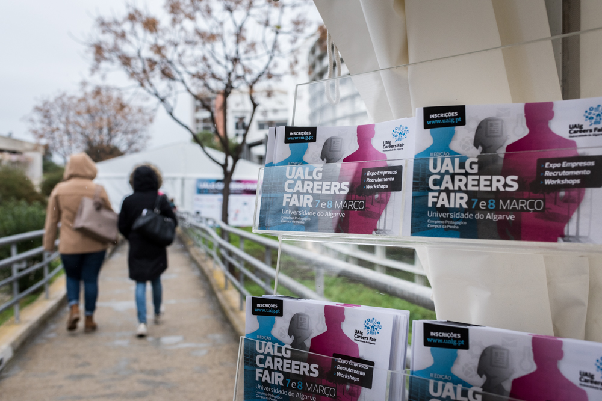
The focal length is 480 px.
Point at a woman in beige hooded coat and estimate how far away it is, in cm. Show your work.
Location: (75, 241)
Edges: (71, 154), (86, 331)
Span in pixels = √((86 − 71)² + (331 − 154)²) = 178 px
Actual span ≈ 176.3 cm
Distance from the camera = focal length × actual span ÷ span in pixels = 480 × 176.3 ÷ 178 = 475.4 cm
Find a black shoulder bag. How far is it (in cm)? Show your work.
Location: (155, 225)
Edges: (142, 210), (171, 243)
Span in pixels = √((171 − 142)² + (243 − 210)²) = 44 px
Actual span ≈ 42.5 cm
Distance from the camera = focal length × actual span ÷ span in pixels = 480 × 42.5 ÷ 44 = 463.6 cm
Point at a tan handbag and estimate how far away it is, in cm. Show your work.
Location: (96, 219)
Edges: (82, 197), (110, 241)
Span in pixels = √((110 − 82)² + (241 − 197)²) = 52 px
Actual span ≈ 51.5 cm
Distance from the camera = focal length × actual span ÷ span in pixels = 480 × 51.5 ÷ 52 = 475.4 cm
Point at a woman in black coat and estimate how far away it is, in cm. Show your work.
Location: (141, 247)
Edges: (142, 165), (146, 333)
Span in pixels = √((146 − 142)² + (333 − 165)²) = 168 px
Actual span ≈ 170.2 cm
Distance from the camera = focal length × actual span ÷ span in pixels = 480 × 170.2 ÷ 168 = 486.3 cm
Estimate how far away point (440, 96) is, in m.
1.846
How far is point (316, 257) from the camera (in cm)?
231.4
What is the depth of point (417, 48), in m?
1.861
